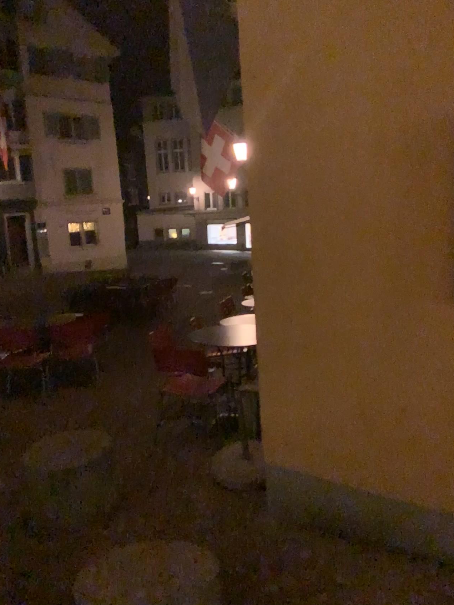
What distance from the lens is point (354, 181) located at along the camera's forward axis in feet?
7.60

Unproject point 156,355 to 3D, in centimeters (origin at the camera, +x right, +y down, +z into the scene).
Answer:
(-50, 37, 400)

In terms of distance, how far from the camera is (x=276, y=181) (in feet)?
8.33

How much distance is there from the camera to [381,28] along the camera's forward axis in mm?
2136

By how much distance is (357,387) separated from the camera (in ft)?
8.18

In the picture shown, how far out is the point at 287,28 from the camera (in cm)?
236

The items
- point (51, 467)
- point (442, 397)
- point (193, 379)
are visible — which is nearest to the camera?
point (442, 397)

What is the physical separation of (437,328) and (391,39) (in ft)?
3.69

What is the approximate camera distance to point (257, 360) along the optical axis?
2.83m

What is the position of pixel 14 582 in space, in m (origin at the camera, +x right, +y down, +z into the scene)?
(-0.99, 1.30, 2.67)

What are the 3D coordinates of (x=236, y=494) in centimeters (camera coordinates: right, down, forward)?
(6, 113, 336)

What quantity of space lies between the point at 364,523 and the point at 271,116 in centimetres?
188

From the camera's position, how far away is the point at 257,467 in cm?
339

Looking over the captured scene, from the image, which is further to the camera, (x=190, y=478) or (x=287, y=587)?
(x=190, y=478)

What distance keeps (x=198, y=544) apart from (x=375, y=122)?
84.9 inches

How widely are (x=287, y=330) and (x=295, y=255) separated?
36cm

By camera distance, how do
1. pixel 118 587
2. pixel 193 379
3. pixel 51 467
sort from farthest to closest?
1. pixel 193 379
2. pixel 51 467
3. pixel 118 587

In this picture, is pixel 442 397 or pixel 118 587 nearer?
pixel 118 587

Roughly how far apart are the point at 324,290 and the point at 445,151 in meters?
0.76

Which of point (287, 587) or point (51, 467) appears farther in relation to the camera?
point (51, 467)

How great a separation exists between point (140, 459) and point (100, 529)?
3.35ft

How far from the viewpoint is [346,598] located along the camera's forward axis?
7.50 feet

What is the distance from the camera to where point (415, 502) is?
2421mm
